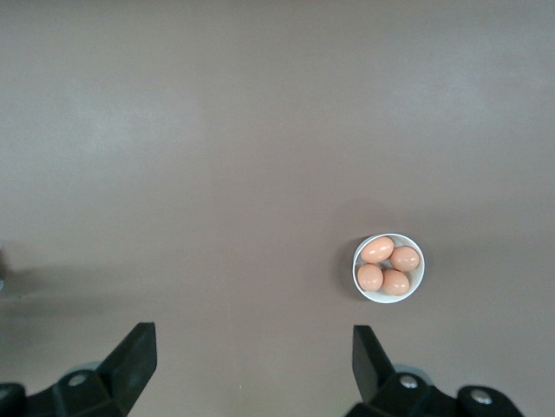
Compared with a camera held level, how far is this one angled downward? 81 degrees
